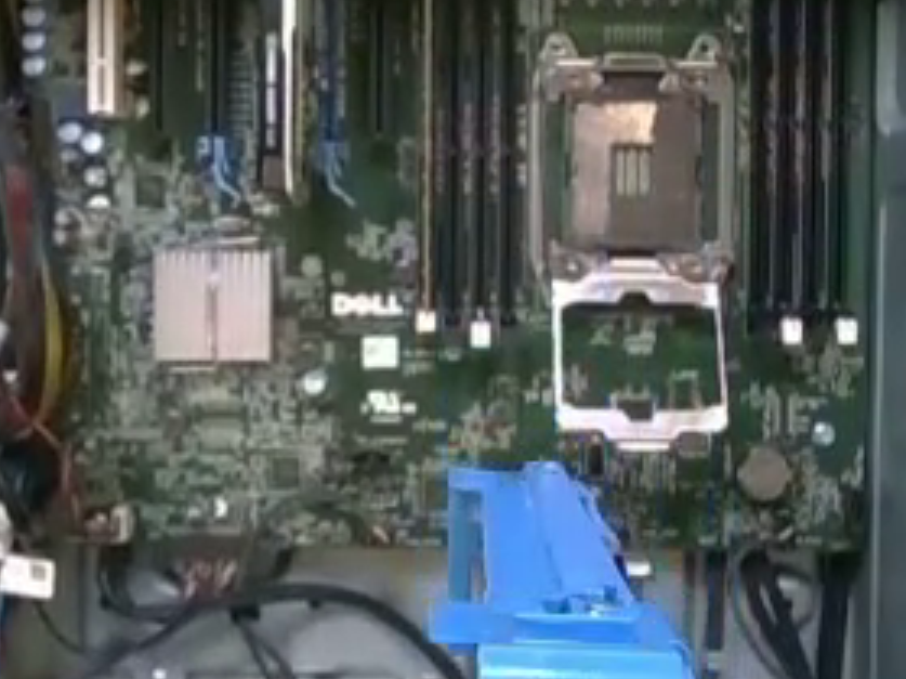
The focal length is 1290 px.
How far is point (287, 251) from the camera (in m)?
0.495
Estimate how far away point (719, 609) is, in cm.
52.1
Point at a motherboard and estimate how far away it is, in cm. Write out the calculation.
Position in the image: (453, 95)
Opposite edges: (56, 151), (865, 151)
Span in pixels = 865 - 56 = 809 px
Physical span: about 30.9 cm
Distance from the camera = focal length * physical span / span in pixels = 1290 * 30.9 / 809 = 49.3 cm
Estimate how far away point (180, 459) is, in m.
0.500
